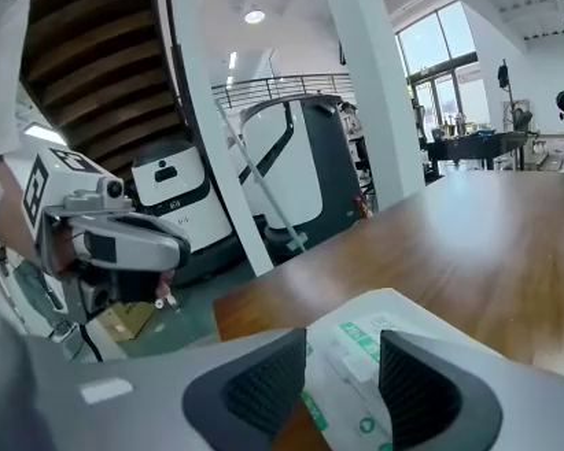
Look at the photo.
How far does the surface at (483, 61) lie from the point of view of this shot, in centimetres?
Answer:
The depth is 270.1 centimetres.
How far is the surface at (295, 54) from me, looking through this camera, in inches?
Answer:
The depth is 223.5 inches.
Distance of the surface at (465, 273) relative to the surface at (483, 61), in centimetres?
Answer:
Around 659.2 centimetres.
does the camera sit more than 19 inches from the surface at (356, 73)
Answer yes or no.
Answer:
Yes
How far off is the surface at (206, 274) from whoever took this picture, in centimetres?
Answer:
164.8 centimetres.
